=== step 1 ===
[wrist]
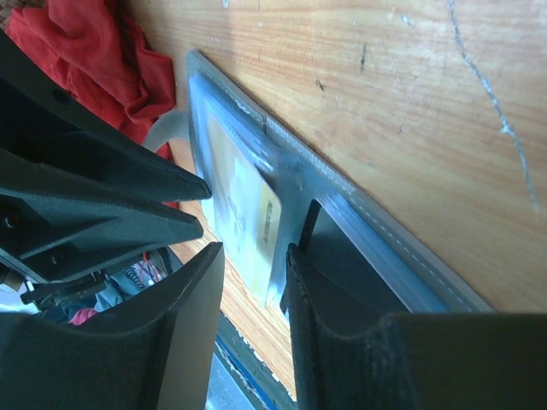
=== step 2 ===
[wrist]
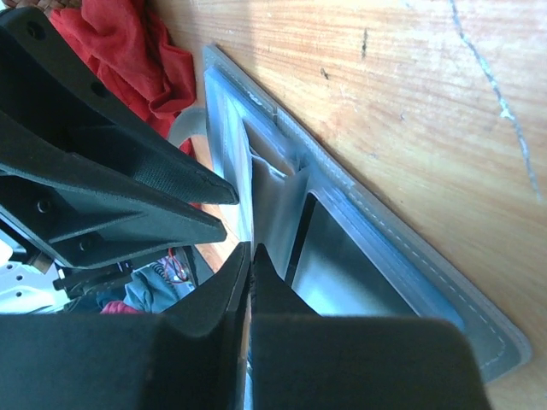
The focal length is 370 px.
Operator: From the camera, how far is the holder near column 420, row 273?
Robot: 97 millimetres
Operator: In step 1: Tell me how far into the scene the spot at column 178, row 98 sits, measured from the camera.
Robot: 202 millimetres
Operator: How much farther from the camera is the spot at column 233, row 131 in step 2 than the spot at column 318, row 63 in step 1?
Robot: 55 millimetres
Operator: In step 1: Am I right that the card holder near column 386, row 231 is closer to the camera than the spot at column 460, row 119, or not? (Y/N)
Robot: N
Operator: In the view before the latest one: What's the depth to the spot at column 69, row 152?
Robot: 173 millimetres
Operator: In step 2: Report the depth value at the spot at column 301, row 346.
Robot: 32 millimetres
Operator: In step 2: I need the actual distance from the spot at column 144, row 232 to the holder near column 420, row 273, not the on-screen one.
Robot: 125 millimetres
